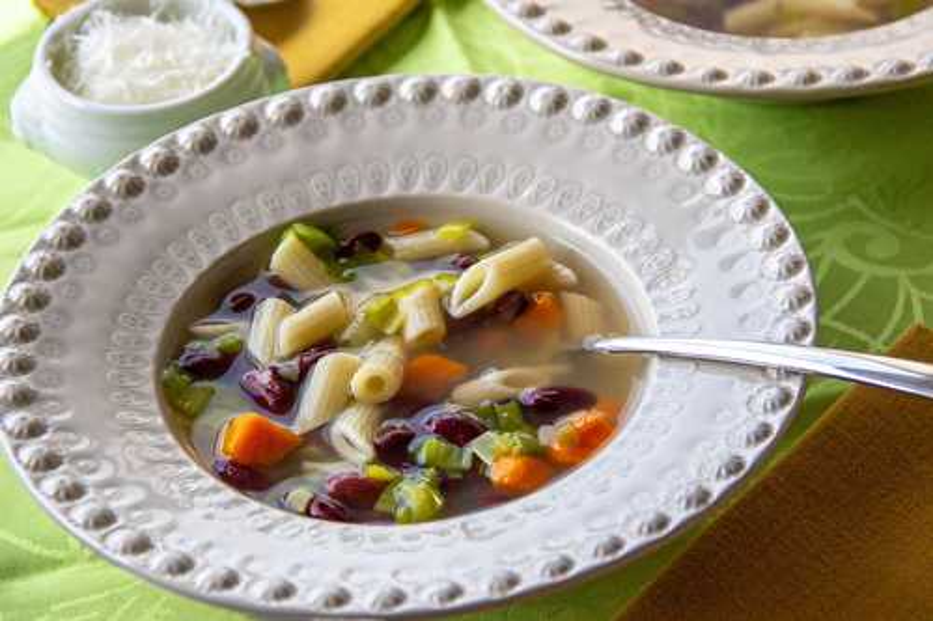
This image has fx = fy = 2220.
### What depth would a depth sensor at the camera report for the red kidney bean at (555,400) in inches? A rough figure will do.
24

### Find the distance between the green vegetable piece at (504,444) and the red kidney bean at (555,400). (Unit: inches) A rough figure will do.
1

